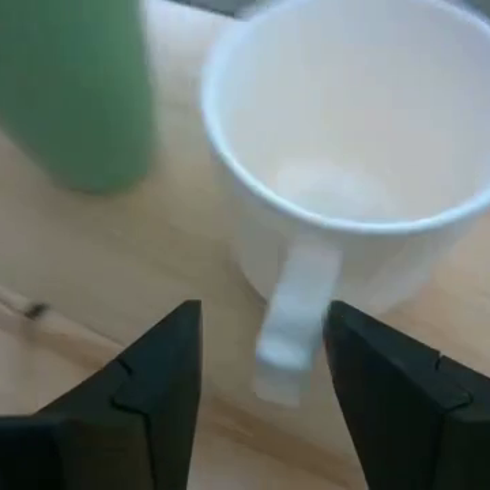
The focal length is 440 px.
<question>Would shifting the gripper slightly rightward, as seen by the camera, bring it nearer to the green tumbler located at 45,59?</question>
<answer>no</answer>
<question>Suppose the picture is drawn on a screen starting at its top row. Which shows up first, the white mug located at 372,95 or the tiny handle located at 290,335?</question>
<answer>the white mug</answer>
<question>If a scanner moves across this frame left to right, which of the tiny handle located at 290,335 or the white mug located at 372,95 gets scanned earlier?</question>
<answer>the tiny handle</answer>
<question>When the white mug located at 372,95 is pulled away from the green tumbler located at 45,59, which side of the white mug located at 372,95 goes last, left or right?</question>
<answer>left</answer>
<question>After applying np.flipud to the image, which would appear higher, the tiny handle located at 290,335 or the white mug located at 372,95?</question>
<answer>the tiny handle</answer>
